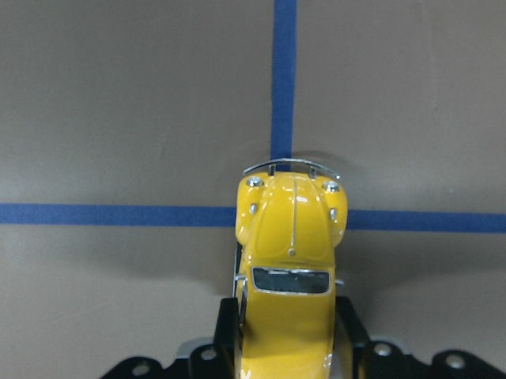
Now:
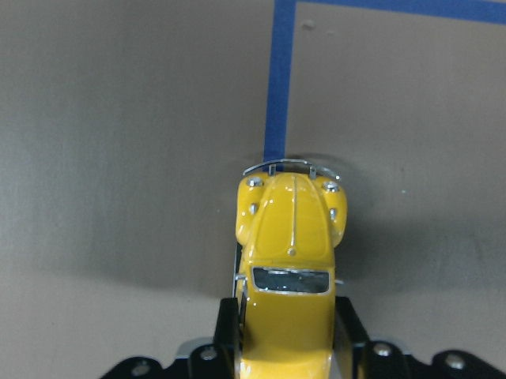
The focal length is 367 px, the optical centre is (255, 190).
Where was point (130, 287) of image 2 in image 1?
out of view
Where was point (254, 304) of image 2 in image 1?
moved
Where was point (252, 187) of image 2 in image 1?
moved
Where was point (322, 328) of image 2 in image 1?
moved
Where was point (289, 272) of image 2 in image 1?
moved
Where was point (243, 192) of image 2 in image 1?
moved
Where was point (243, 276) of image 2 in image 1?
moved
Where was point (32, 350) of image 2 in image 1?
out of view
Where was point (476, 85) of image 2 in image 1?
[459, 285]
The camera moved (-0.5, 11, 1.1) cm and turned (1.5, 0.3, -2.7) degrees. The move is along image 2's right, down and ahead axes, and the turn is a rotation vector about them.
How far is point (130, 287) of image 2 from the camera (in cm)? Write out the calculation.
Same point in image 1: out of view, so can't triangulate
Depth ~ 18.0 cm
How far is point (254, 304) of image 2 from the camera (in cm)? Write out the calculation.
Same point in image 1: it moved, so can't triangulate
Depth ~ 13.7 cm
